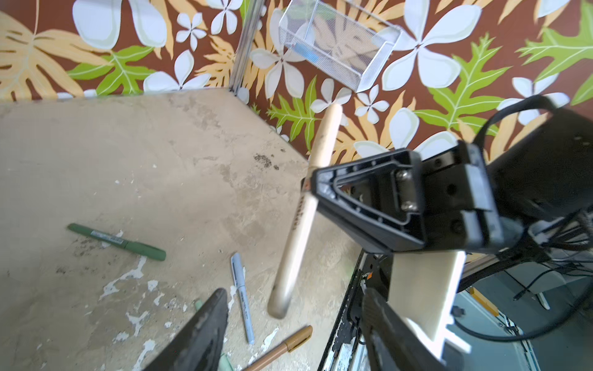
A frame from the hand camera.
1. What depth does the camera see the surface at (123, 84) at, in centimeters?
Around 54.3 cm.
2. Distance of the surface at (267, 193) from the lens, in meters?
Somewhere near 0.545 m.
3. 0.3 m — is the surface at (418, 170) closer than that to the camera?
yes
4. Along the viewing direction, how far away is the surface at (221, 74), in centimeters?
The camera is 78.0 cm from the surface at (221, 74).
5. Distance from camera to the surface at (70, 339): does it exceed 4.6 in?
yes
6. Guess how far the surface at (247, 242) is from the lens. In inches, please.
It's 16.9 in away.
